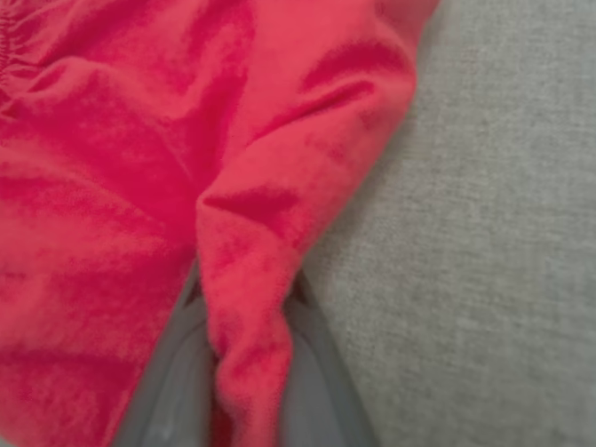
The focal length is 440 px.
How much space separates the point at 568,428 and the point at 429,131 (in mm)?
68

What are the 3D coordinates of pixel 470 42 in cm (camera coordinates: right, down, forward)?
(4.7, -5.0, 12.4)

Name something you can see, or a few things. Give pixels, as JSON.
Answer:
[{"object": "garment", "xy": [244, 293]}]

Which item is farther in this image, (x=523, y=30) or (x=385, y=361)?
(x=523, y=30)

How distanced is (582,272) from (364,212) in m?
0.044

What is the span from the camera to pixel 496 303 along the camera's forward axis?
87 millimetres

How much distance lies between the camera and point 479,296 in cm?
8.8

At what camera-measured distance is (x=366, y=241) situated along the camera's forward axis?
0.099 metres

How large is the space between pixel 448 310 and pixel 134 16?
0.399 ft

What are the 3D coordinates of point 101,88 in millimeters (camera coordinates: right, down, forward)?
(-56, -38, 120)

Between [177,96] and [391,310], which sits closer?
[391,310]

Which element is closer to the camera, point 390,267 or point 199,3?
point 390,267

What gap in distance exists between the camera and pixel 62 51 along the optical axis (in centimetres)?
13.3

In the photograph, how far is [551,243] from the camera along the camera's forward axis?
9.0 centimetres

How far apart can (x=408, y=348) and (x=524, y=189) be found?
0.043 metres

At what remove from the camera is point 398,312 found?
9.0 centimetres

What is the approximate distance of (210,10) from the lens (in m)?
0.119

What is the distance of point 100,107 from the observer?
0.120m
